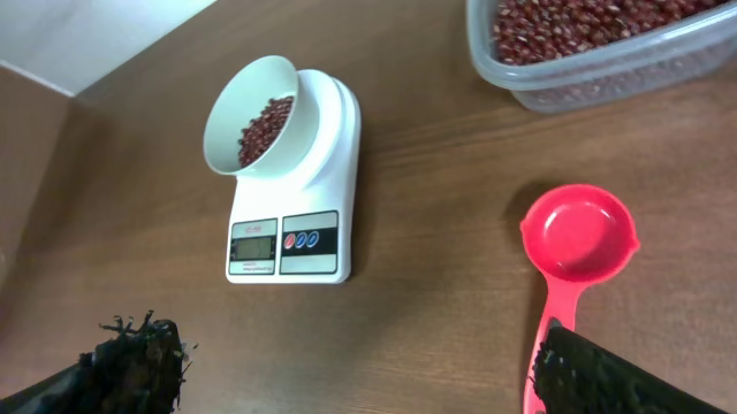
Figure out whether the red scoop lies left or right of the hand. Right.
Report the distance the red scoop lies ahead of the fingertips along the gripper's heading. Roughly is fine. About 13cm.
